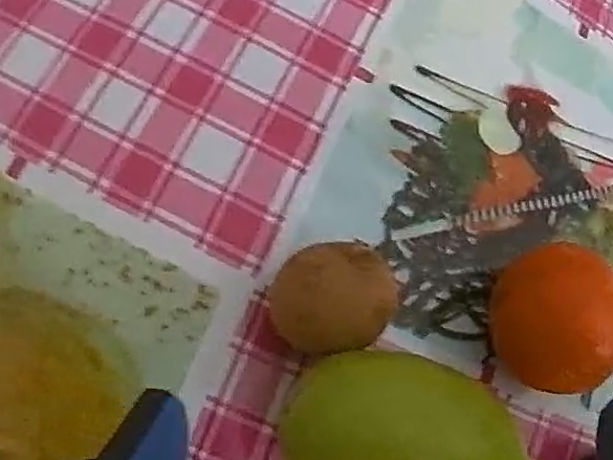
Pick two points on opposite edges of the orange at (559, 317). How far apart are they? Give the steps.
Real span ~ 3.6 cm
Edge pixels: (559, 241), (559, 394)
Apparent span = 394 - 241 = 153 px
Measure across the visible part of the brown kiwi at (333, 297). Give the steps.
Real span ~ 2.7 cm
Edge pixels: (270, 311), (397, 284)
Apparent span = sqrt((397 - 270)**2 + (311 - 284)**2) = 130 px
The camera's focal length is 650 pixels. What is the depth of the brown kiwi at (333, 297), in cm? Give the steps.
Depth = focal length * real span / apparent span = 650 * 2.7 / 130 = 13.5 cm
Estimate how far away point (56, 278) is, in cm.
12.5
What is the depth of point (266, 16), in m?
0.161
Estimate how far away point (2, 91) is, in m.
0.130
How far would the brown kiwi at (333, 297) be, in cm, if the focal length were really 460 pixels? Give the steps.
Depth = focal length * real span / apparent span = 460 * 2.7 / 130 = 9.6 cm
